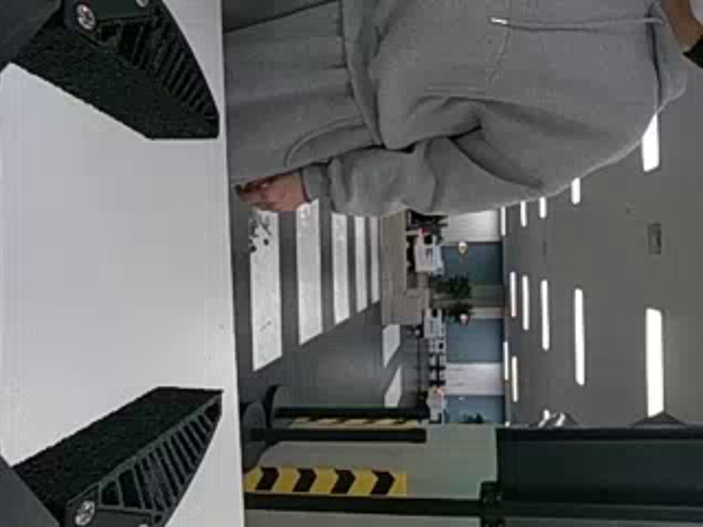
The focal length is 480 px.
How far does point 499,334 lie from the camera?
9.065 metres

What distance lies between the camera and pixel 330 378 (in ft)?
13.054

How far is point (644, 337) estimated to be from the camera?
3897 mm

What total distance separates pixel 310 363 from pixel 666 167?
3.074 meters

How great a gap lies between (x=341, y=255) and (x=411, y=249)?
399.5cm

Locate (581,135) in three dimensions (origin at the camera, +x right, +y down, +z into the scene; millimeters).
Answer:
(338, -190, 672)

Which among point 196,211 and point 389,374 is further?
point 389,374

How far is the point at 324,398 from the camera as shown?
3774 millimetres

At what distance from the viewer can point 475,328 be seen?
9.144 meters

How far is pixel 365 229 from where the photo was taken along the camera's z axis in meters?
5.632

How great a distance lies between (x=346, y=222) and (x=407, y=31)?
399.7cm

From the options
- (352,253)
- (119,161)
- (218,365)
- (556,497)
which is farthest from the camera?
(352,253)

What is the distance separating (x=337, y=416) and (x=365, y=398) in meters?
2.853

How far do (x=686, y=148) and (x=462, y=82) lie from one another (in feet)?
11.051

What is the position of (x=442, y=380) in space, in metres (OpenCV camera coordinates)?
(1.786, 2.293, 9.183)

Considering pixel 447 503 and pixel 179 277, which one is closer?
pixel 179 277

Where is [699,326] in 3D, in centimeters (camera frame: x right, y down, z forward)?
(234.9, 42.5, 299.8)

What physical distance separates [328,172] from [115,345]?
461 mm

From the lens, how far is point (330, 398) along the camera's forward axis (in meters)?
3.969

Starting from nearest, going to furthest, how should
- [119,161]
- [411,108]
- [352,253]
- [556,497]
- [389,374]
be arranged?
[119,161]
[411,108]
[556,497]
[352,253]
[389,374]

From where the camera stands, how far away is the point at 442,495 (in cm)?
211.3

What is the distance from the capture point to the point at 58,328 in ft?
1.243
